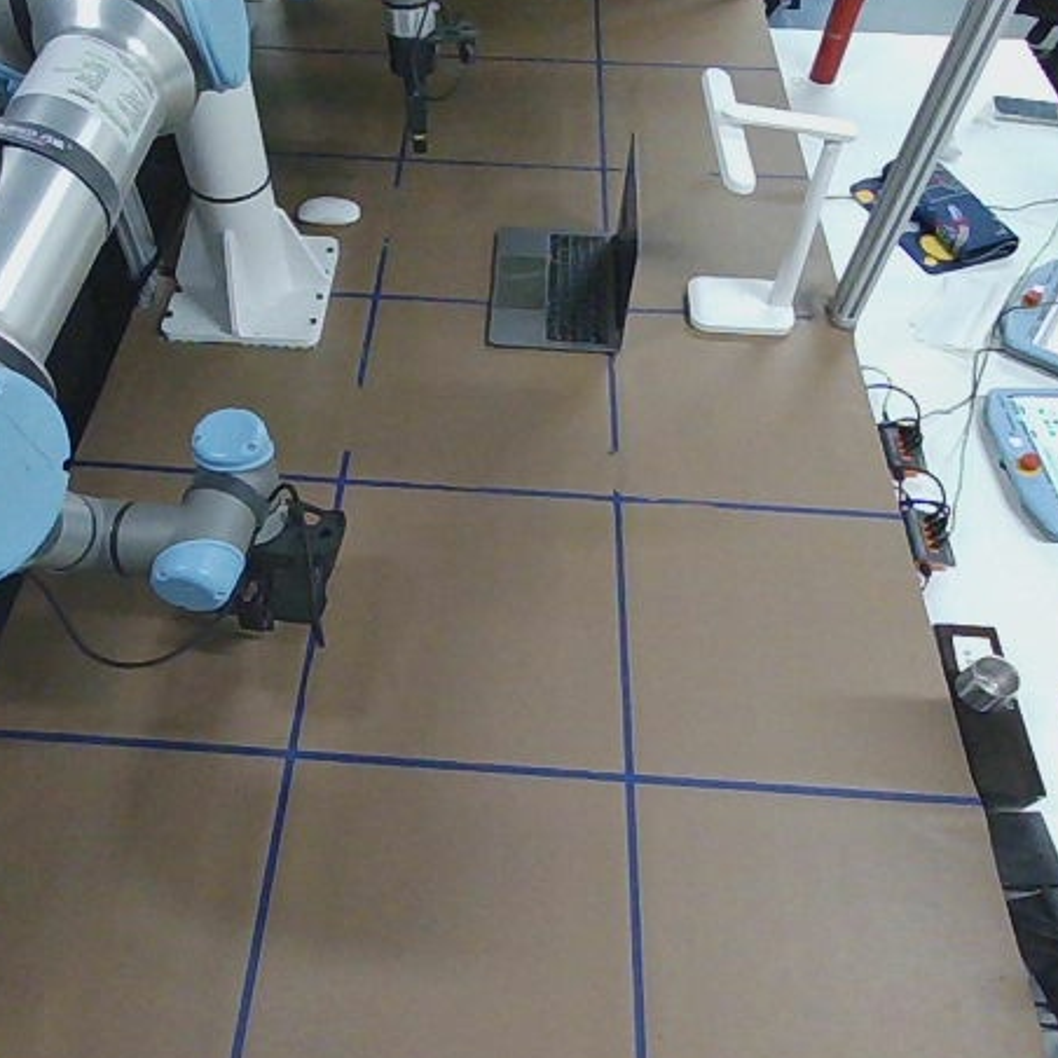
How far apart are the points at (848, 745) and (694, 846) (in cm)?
23.3
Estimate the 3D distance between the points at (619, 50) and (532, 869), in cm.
179.0
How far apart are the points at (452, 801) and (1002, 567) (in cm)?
91.2
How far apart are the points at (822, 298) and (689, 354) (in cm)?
27.3
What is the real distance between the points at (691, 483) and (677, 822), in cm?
49.1
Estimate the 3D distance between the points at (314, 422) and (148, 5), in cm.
76.0
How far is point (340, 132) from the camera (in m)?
1.772
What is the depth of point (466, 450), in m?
1.287
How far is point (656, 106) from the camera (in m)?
1.836
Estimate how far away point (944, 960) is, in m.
0.896
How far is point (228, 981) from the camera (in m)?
0.890
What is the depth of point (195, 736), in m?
1.035
